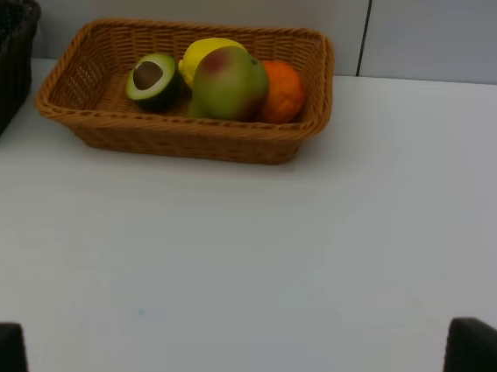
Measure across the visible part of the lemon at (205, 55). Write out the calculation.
True size ≈ 6.6 cm
Edge pixels: (181, 72), (229, 39)
Size in the image = √((229 − 181)² + (72 − 39)²) = 58 px
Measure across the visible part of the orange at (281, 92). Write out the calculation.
True size ≈ 4.1 cm
Edge pixels: (268, 91), (304, 94)
Size in the image = √((304 − 268)² + (94 − 91)²) = 36 px
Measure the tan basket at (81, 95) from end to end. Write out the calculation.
True size ≈ 30.1 cm
Edge pixels: (44, 83), (332, 99)
Size in the image = √((332 − 44)² + (99 − 83)²) = 288 px
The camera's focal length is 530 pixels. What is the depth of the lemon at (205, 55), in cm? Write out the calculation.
Depth = focal length × true size / size in the image = 530 × 6.6 / 58 = 60.3 cm
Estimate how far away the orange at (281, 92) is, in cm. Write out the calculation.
Depth = focal length × true size / size in the image = 530 × 4.1 / 36 = 60.4 cm
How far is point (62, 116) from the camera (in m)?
0.534
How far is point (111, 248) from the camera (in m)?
0.498
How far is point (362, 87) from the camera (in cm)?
66.7
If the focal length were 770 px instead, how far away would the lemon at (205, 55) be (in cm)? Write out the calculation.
Depth = focal length × true size / size in the image = 770 × 6.6 / 58 = 87.6 cm
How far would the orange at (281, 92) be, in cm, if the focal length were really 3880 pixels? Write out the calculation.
Depth = focal length × true size / size in the image = 3880 × 4.1 / 36 = 441.9 cm
